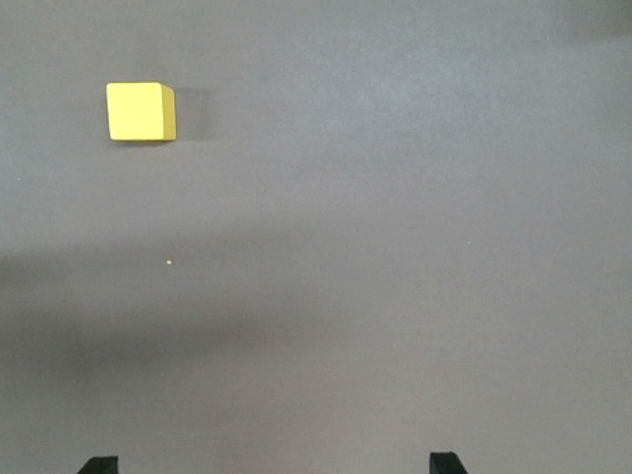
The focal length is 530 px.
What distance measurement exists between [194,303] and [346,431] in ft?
0.727

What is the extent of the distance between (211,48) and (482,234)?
12.88 inches

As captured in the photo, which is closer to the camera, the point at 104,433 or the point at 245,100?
the point at 245,100

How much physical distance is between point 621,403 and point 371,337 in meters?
0.292

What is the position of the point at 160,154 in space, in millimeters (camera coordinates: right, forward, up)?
(-156, 532, 82)

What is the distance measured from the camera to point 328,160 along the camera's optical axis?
1.751ft

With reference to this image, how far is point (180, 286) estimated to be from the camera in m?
0.552

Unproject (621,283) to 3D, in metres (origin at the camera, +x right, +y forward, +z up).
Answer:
(0.323, 0.554, -0.050)

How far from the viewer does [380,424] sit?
0.577 metres

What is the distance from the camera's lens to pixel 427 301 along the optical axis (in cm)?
55.6

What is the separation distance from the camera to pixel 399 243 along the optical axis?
547 millimetres

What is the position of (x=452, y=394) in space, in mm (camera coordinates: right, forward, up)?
(151, 572, -174)

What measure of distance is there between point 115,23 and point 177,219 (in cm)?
19.5

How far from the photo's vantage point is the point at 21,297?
0.553 meters

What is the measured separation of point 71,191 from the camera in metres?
0.537

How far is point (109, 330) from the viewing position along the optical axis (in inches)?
22.02

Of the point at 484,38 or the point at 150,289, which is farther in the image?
the point at 150,289

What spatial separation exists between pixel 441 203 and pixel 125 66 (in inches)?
13.39

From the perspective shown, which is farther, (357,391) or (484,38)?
(357,391)

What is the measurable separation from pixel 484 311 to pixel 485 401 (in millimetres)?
104

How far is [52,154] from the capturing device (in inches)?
20.91
